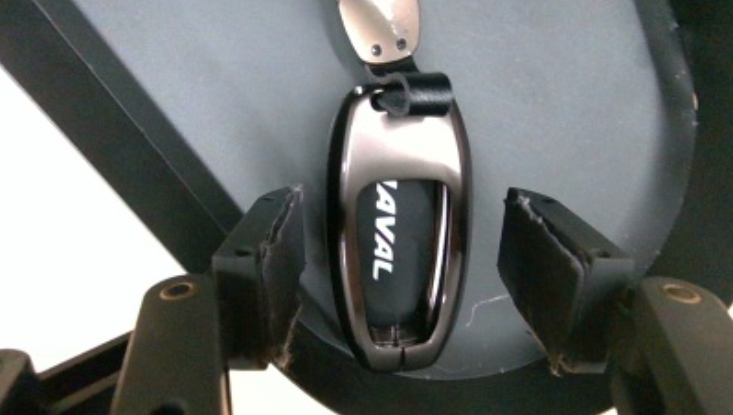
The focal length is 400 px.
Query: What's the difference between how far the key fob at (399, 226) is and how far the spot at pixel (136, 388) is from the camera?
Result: Approximately 70 millimeters.
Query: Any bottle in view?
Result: Nope.
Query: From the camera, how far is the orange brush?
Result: I don't see the orange brush anywhere in the frame.
